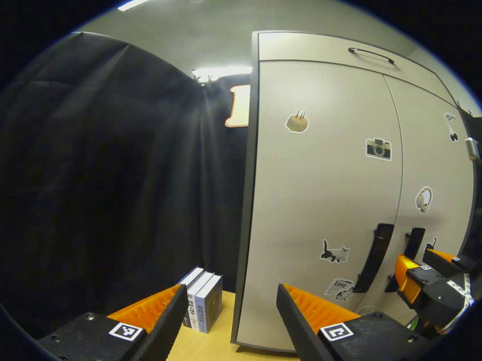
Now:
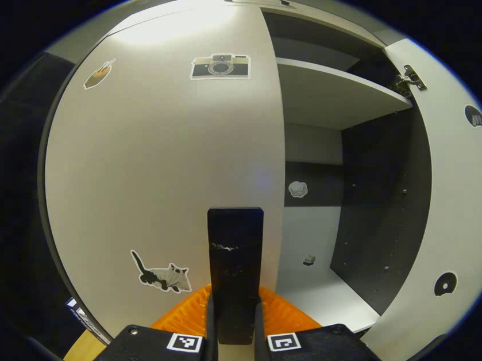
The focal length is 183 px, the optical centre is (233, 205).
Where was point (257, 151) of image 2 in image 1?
[388, 201]
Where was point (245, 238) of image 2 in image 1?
[385, 237]
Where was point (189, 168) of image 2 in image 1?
[363, 205]
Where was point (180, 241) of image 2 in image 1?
[352, 237]
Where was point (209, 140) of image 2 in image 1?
[372, 194]
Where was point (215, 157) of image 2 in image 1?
[374, 202]
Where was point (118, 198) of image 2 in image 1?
[326, 214]
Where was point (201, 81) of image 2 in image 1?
[370, 159]
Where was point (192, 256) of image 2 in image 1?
[354, 245]
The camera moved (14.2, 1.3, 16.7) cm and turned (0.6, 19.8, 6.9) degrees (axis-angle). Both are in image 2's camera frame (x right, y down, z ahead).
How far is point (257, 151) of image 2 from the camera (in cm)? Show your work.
Match in image 1: (388, 201)
Lens distortion: too large to triangulate
Depth by eye: about 12.2 cm
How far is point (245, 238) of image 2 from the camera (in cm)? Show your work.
Match in image 1: (385, 237)
Lens distortion: too large to triangulate
Depth by eye: about 9.6 cm
